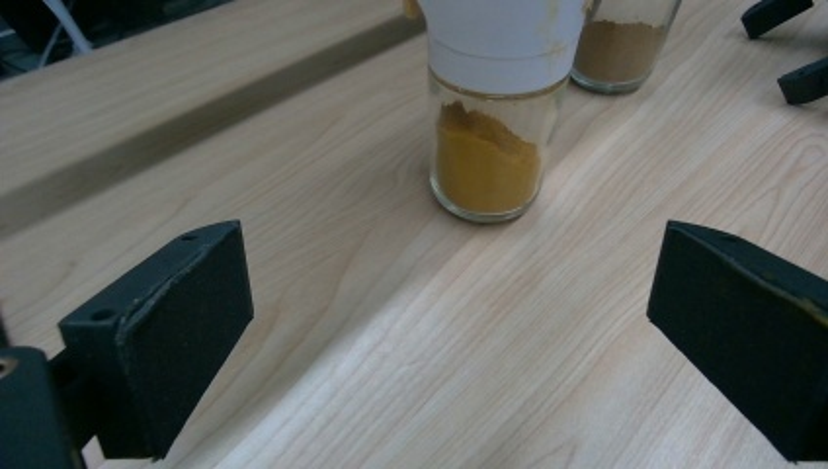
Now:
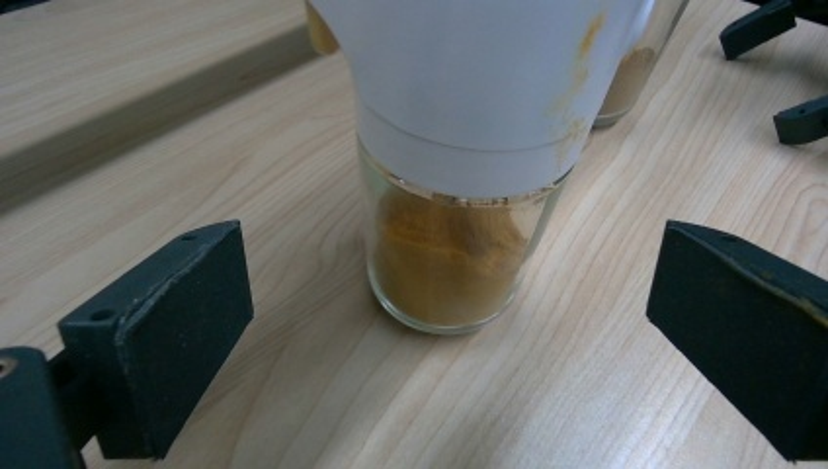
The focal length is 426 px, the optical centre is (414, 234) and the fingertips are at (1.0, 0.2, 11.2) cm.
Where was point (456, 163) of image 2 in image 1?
[484, 69]
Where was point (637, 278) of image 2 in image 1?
[639, 197]
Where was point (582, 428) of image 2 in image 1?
[582, 286]
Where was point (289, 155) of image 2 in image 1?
[373, 113]
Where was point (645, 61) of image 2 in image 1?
[656, 34]
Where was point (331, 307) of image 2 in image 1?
[404, 208]
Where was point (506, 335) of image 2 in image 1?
[531, 228]
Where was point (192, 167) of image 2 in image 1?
[301, 122]
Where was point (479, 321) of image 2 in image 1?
[509, 211]
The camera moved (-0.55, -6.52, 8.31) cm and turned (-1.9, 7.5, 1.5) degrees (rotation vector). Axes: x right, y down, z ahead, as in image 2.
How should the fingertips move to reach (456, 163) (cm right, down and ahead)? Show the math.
In image 1: (484, 69)
Lens distortion: small
Corrected for the turn = (484, 69) rotated by (1.9, -7.5, -1.5) degrees = (424, 54)
Shift in y = 54 - 163 = -109 px
Pixels from centre = 54 - 234 = -180 px
Depth = (focal length · move down - pixels from centre · move ahead) / shift = (426 · (-6.52) - (-180) · 8.31) / (-109) = (-2777.52 - (-1495.8)) / (-109) = -1281.72 / (-109) = 11.8 cm
Right of the camera = (x - centre x) · depth / focal length = (456 - 414) · 11.8 / 426 = 1.2 cm
Down from the camera = (y - centre y) · depth / focal length = (163 - 234) · 11.8 / 426 = -2.0 cm
From the fingertips = (right, down, depth) - fingertips = (1.2, -2.0, 11.8) - (1.0, 0.2, 11.2) = (0.2, -2.2, 0.6) cm
If I closed now, would that point be between the fingertips? no
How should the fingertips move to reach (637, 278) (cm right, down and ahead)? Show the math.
In image 1: (639, 197)
Lens distortion: small
Corrected for the turn = (639, 197) rotated by (1.9, -7.5, -1.5) degrees = (571, 180)
Shift in y = 180 - 278 = -98 px
Pixels from centre = 180 - 234 = -54 px
Depth = (focal length · move down - pixels from centre · move ahead) / shift = (426 · (-6.52) - (-54) · 8.31) / (-98) = (-2777.52 - (-448.74)) / (-98) = -2328.78 / (-98) = 23.8 cm
Right of the camera = (x - centre x) · depth / focal length = (637 - 414) · 23.8 / 426 = 12.5 cm
Down from the camera = (y - centre y) · depth / focal length = (278 - 234) · 23.8 / 426 = 2.5 cm
From the fingertips = (right, down, depth) - fingertips = (12.5, 2.5, 23.8) - (1.0, 0.2, 11.2) = (11.5, 2.3, 12.6) cm
If I closed now, would that point be between the fingertips? no
